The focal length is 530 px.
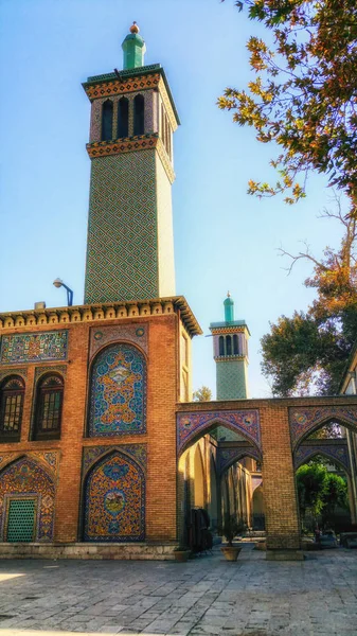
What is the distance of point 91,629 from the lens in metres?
5.89

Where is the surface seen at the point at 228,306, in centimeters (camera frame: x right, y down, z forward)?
(382, -85, 4044)

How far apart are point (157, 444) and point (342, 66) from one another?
10.5m

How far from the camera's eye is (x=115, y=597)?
779 centimetres

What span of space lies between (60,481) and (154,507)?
2731 millimetres

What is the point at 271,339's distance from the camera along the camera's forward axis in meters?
26.9

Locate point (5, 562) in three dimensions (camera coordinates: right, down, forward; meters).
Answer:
(-4.36, 6.17, 13.31)

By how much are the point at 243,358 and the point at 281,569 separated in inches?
1041

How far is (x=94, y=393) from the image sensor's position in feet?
50.3

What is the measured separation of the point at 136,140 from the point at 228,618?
15498 mm

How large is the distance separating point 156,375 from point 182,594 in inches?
286

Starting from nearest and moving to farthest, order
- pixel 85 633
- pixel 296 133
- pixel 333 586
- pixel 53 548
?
pixel 85 633 < pixel 296 133 < pixel 333 586 < pixel 53 548

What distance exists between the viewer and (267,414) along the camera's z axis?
14.3m

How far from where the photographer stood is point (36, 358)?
52.2 ft

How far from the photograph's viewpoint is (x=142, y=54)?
804 inches

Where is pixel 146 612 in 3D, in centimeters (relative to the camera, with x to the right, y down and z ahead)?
(-41, 378, 677)

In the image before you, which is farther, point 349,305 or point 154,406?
point 349,305

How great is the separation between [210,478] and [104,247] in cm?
961

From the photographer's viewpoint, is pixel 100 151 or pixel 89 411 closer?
pixel 89 411

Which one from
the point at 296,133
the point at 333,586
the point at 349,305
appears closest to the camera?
the point at 296,133

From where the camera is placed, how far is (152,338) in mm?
15266

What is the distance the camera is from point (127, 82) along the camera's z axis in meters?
19.1
